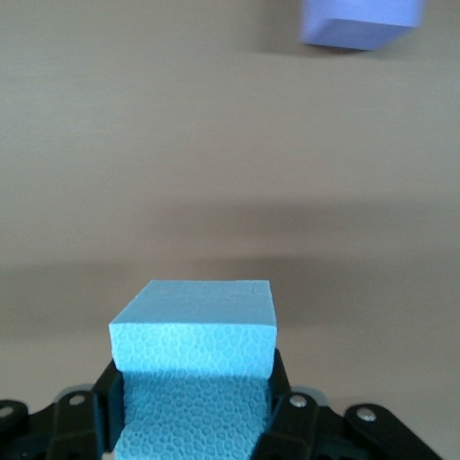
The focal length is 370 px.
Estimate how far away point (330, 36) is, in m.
0.270
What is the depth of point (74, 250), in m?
0.309
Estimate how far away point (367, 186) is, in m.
0.324
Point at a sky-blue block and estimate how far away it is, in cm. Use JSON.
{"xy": [198, 328], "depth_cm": 12.5}
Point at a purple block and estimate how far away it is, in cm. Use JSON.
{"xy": [356, 24], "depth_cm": 24.4}
